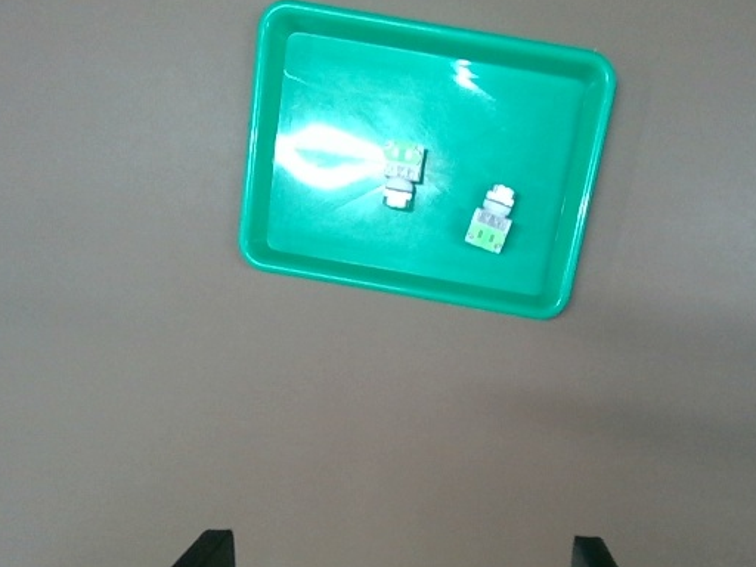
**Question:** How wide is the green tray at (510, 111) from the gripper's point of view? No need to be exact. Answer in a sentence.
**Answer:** My estimate is 13 in.

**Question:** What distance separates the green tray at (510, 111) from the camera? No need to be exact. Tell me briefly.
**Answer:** Roughly 22 in from the viewpoint.

